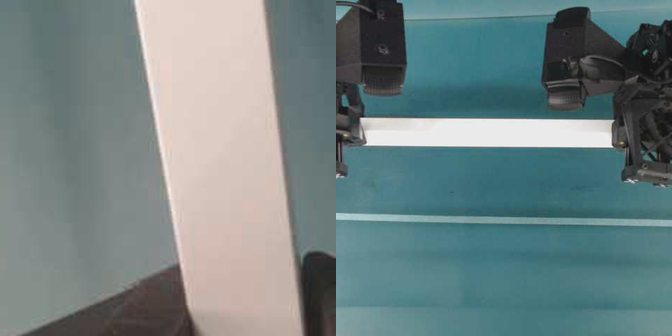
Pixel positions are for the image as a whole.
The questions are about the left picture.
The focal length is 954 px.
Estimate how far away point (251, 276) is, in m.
0.120
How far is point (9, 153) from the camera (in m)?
0.486
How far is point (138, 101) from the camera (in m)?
0.476
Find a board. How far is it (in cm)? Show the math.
Pixel: (222, 184)
Edge pixels: (169, 198), (285, 182)
Span in pixels = sqrt((285 - 169)**2 + (198 - 182)**2) = 117 px
Real span ~ 1.4 cm
Depth = focal length * real span / span in pixels = 954 * 1.4 / 117 = 11.4 cm
